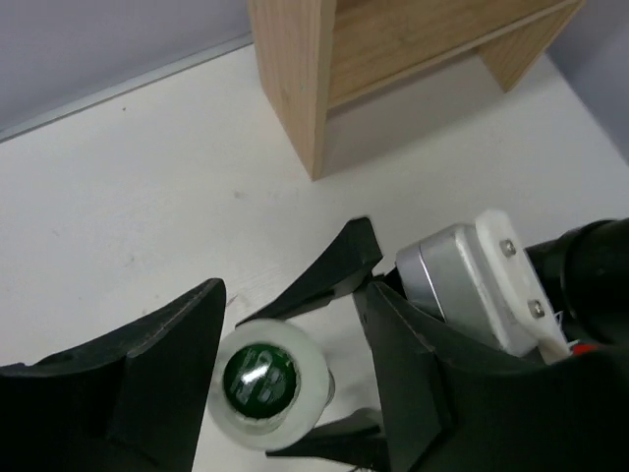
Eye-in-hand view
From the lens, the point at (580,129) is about 0.665 meters away.
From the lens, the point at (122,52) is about 0.624 meters away.
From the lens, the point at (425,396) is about 0.070 meters away.
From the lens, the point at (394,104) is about 0.677 meters away.
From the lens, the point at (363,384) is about 0.559 meters away.
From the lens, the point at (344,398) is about 0.554 meters away.
